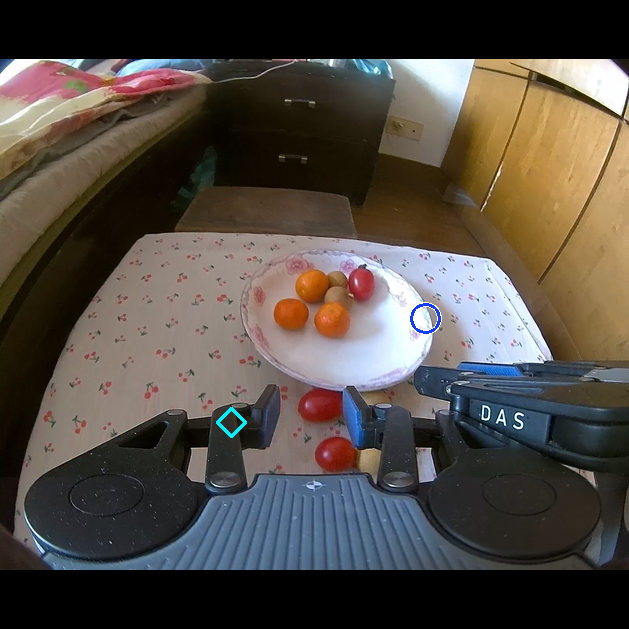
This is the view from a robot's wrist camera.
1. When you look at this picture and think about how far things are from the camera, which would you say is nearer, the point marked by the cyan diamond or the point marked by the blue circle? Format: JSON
{"answer": "point marked by the cyan diamond"}
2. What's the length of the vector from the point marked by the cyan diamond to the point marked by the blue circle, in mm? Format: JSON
{"answer_mm": 243}
